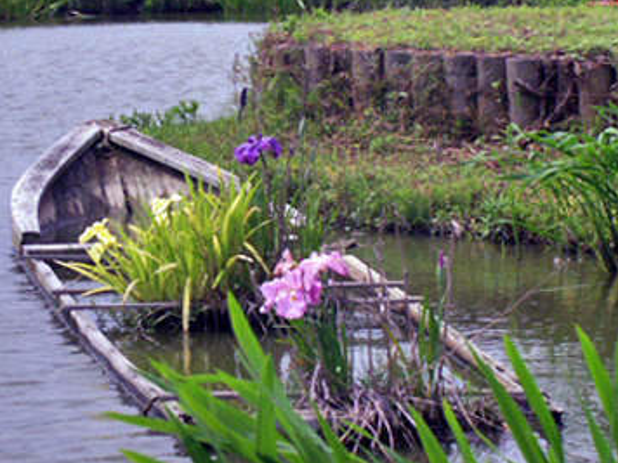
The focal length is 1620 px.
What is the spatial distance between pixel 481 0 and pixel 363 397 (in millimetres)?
22320

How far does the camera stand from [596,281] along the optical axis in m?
8.22

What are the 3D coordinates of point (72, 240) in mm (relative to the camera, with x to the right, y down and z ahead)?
(-1402, 51, 9606)

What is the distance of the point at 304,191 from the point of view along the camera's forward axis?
24.9 ft

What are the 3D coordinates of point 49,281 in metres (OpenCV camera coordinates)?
(-1.27, 0.25, 7.93)

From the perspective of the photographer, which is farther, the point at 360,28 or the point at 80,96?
the point at 80,96

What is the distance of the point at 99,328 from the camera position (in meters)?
7.32

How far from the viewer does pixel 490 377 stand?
8.19ft

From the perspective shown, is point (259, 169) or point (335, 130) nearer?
point (259, 169)

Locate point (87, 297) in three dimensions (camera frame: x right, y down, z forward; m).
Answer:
(-1.07, 0.32, 7.86)

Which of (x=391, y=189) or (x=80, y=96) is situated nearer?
(x=391, y=189)

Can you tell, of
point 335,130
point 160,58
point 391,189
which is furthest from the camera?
point 160,58

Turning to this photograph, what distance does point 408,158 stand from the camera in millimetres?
10770

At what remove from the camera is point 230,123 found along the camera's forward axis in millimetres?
12535

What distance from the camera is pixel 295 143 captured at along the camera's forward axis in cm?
1082

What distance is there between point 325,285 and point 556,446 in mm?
3542

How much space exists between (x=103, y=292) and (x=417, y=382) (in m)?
2.98

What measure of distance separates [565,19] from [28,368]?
7.80 metres

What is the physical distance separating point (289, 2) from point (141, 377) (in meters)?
21.0

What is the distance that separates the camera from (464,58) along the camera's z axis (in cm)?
1097

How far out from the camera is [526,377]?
7.90ft

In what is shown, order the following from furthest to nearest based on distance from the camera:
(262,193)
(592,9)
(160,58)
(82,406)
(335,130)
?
(160,58), (592,9), (335,130), (262,193), (82,406)

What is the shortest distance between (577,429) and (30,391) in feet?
7.05
